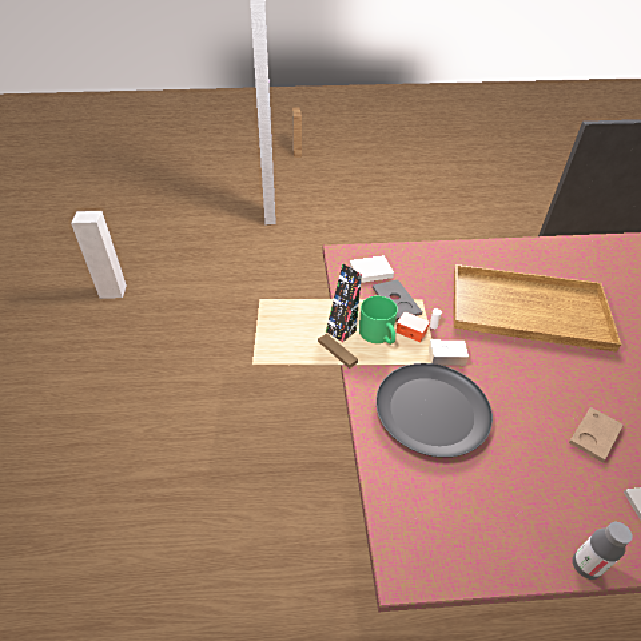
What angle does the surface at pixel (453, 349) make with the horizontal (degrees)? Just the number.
2
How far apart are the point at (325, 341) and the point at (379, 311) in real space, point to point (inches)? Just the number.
6.0
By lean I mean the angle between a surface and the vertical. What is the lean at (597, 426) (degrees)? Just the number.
90
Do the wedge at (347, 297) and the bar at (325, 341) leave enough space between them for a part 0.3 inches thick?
yes
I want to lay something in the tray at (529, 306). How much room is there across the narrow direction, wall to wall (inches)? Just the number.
8.3
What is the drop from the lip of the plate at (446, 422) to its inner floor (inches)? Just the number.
0.6
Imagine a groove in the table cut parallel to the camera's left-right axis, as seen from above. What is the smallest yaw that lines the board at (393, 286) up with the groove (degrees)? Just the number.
69
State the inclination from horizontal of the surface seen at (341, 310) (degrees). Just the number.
74
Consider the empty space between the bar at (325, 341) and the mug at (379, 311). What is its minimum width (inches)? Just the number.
2.4
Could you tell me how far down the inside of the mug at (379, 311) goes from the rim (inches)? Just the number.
2.7
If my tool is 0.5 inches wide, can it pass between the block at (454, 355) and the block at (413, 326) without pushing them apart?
yes
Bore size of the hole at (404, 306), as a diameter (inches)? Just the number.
1.4
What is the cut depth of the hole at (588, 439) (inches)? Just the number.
0.2
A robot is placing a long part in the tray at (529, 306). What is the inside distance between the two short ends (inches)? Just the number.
13.8
